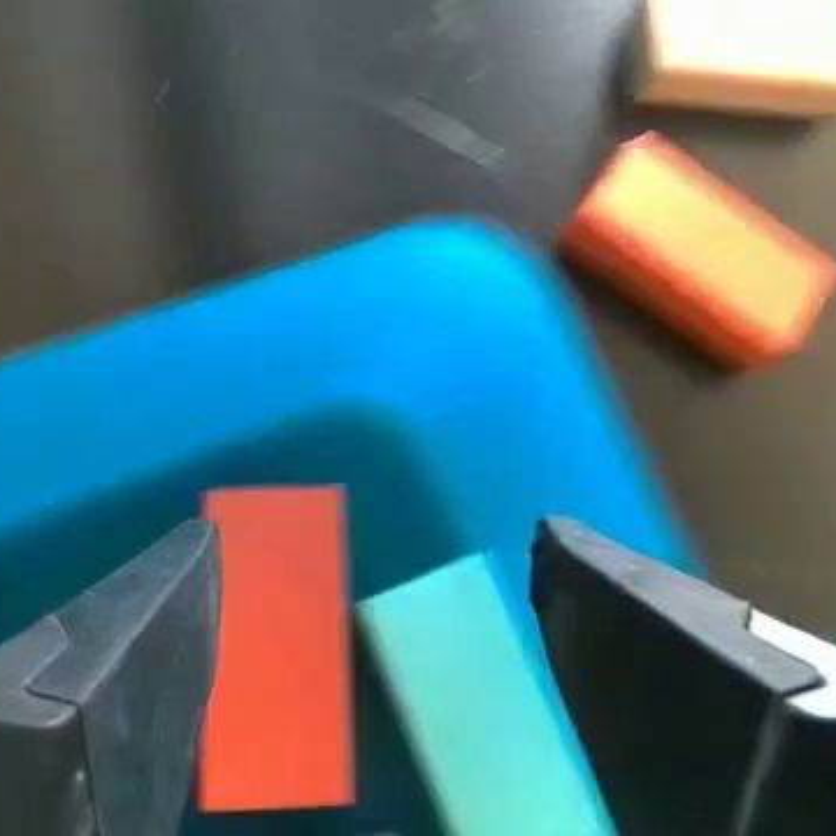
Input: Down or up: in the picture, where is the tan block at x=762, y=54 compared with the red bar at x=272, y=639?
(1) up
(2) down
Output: (1)
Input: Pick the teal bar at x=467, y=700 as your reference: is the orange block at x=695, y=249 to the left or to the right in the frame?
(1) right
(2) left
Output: (1)
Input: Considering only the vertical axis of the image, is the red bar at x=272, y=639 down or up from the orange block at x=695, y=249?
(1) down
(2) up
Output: (1)
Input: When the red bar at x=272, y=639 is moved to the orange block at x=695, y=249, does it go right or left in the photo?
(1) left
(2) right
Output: (2)
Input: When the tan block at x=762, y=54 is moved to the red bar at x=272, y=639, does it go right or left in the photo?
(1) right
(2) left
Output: (2)
